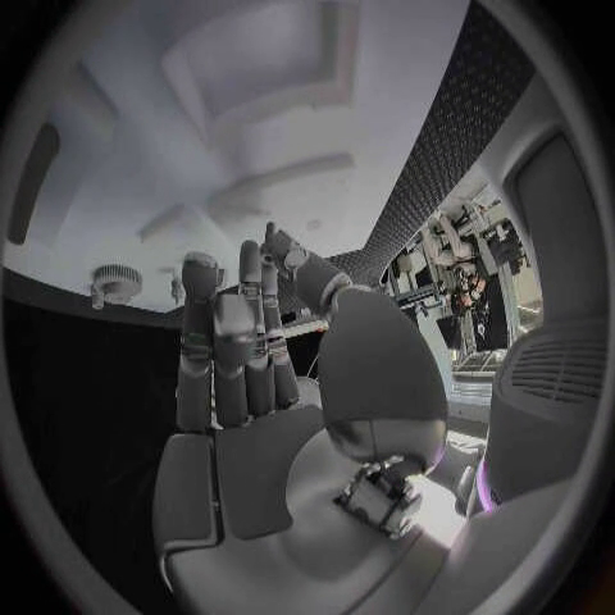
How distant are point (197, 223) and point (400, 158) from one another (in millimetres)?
169

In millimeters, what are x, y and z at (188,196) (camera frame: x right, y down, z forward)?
(-79, -61, 95)

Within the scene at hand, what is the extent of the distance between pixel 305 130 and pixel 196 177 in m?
0.07

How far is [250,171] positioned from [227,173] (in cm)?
1.5

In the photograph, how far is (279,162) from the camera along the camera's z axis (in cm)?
9.5

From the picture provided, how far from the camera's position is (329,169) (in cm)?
10.9

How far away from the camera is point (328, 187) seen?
0.412 feet

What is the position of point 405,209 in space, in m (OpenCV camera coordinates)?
(0.131, -0.099, 0.185)

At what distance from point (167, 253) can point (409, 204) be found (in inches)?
10.81

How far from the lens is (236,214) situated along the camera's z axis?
12.9 cm

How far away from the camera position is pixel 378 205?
0.534ft

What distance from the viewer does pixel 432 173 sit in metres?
0.13

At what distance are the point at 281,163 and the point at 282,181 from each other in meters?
0.01

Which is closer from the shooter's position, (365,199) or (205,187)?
(205,187)

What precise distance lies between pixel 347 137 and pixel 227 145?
0.07 meters

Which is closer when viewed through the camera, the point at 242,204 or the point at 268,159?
the point at 268,159

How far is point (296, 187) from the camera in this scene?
11.9 centimetres

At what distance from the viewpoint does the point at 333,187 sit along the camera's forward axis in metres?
0.13

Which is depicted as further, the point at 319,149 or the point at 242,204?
the point at 242,204

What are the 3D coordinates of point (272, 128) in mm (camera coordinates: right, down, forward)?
(-16, -77, 74)

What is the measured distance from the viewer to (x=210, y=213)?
0.12 meters

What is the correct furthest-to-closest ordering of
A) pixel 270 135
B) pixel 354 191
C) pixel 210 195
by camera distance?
pixel 354 191 > pixel 210 195 > pixel 270 135

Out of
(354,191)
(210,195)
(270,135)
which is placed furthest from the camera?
(354,191)
